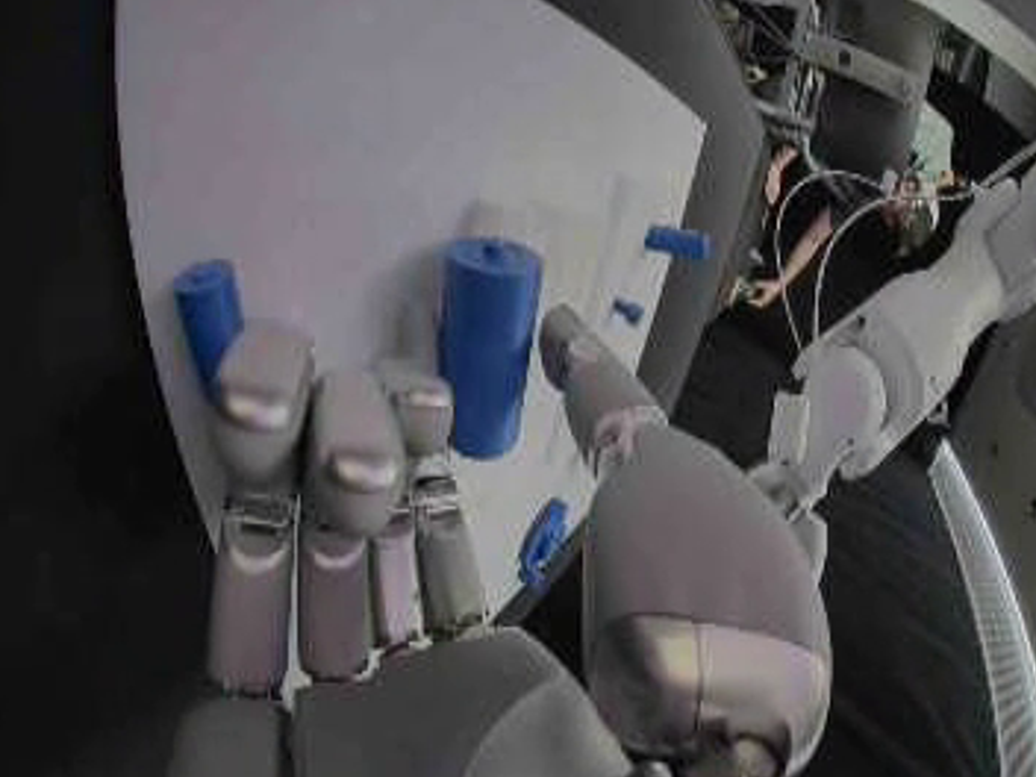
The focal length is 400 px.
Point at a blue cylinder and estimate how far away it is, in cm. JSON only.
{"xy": [490, 286], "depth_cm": 12.7}
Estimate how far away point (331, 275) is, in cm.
11.0
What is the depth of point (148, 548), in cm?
9.3
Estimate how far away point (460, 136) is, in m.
0.124
